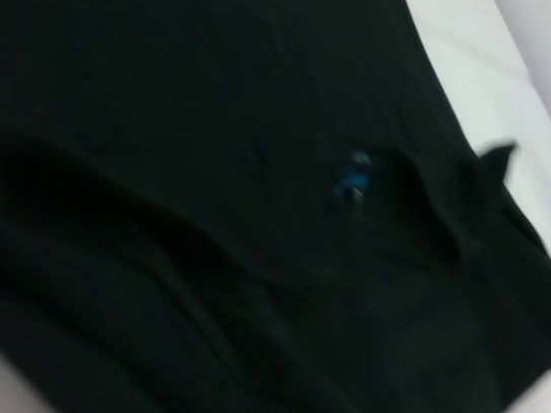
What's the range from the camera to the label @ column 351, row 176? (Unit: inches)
15.2 inches
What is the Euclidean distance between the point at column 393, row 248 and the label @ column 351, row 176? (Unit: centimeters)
5.3 centimeters
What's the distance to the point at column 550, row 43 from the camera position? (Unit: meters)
0.890 meters
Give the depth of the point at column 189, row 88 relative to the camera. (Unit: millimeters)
305 millimeters
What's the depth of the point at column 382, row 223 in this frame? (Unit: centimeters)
38.9 centimeters
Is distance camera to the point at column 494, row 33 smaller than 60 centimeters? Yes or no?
no
